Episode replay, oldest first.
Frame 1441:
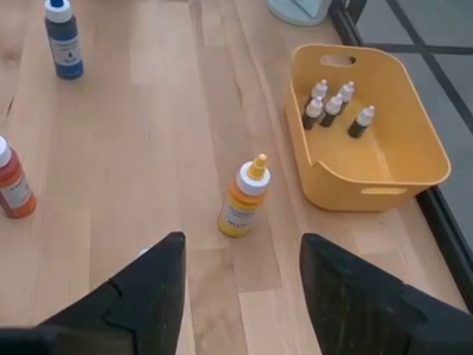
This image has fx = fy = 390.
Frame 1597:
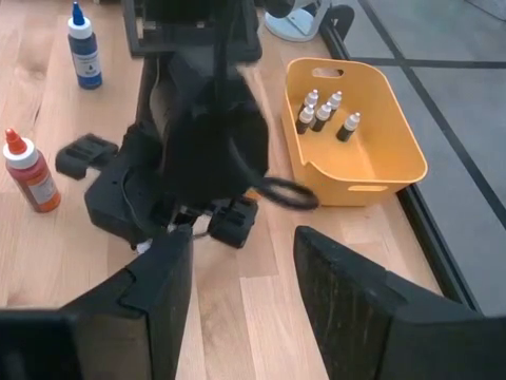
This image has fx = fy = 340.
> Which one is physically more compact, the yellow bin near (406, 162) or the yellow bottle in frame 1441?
The yellow bottle.
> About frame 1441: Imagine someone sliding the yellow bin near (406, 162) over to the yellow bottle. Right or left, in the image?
Left.
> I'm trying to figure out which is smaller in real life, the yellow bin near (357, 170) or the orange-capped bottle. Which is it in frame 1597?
The orange-capped bottle.
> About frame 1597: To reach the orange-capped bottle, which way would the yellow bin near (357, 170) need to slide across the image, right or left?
Left.
